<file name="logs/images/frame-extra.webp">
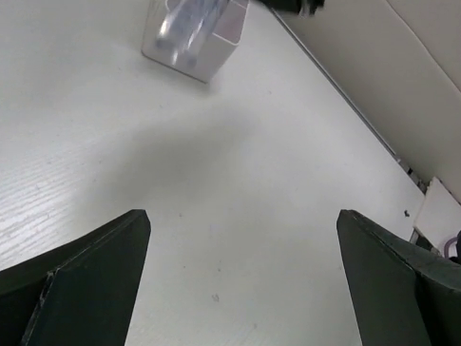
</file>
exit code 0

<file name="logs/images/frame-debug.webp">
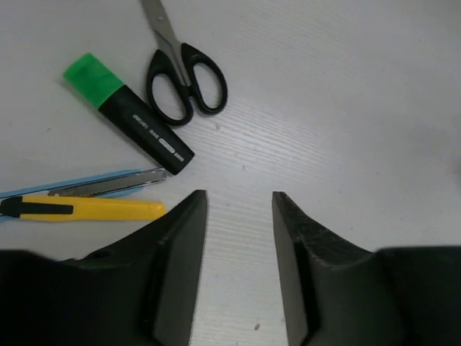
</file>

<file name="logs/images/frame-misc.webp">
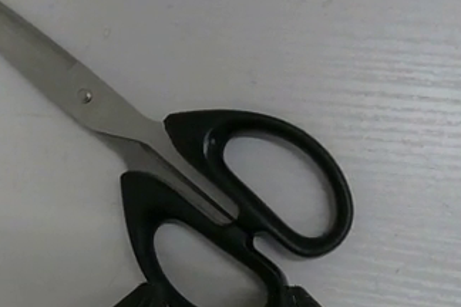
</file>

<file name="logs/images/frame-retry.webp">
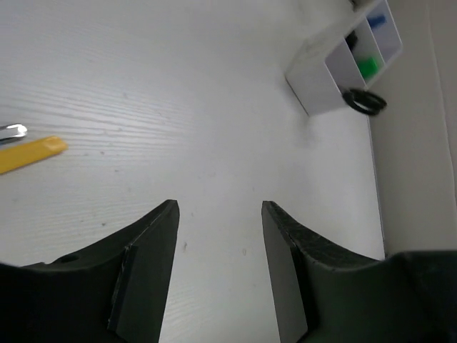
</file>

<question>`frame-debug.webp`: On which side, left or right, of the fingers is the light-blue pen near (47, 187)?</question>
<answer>left</answer>
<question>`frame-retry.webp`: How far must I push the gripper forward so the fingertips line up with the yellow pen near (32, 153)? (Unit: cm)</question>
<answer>6.2 centimeters</answer>
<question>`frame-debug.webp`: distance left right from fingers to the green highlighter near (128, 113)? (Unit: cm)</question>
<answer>left 8.1 centimeters</answer>
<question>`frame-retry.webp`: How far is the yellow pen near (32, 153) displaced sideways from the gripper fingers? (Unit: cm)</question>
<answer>left 14.2 centimeters</answer>
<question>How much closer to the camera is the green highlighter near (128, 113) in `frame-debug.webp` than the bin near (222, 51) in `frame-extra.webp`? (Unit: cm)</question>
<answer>22.4 centimeters</answer>
